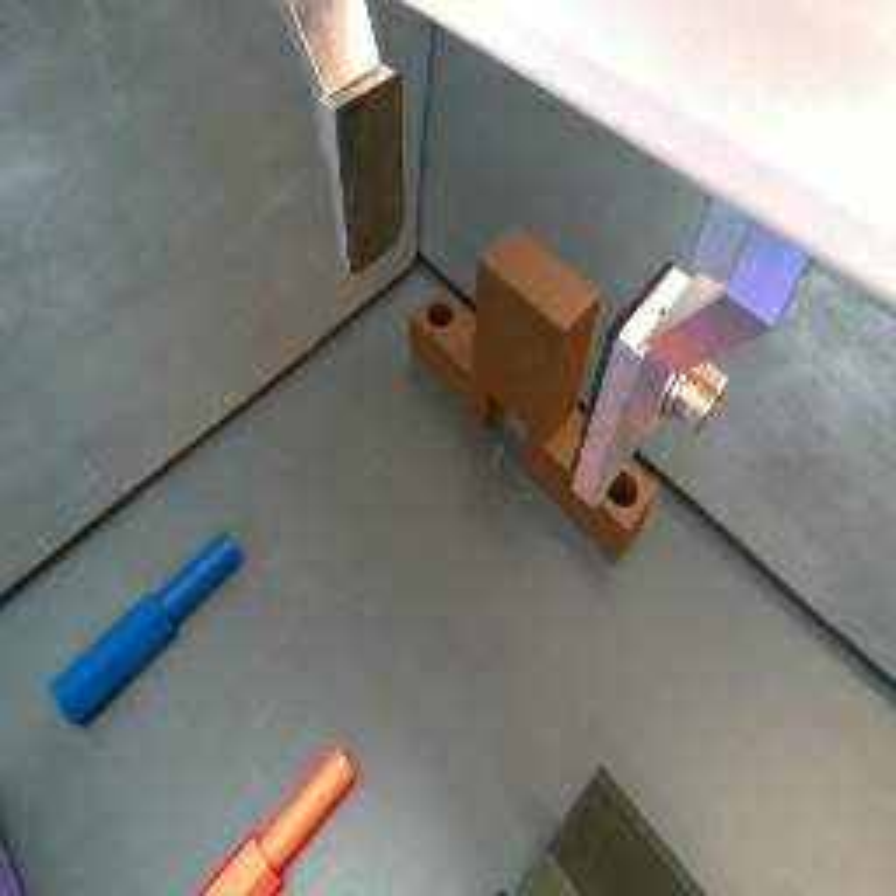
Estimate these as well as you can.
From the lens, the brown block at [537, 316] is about 11 inches away.
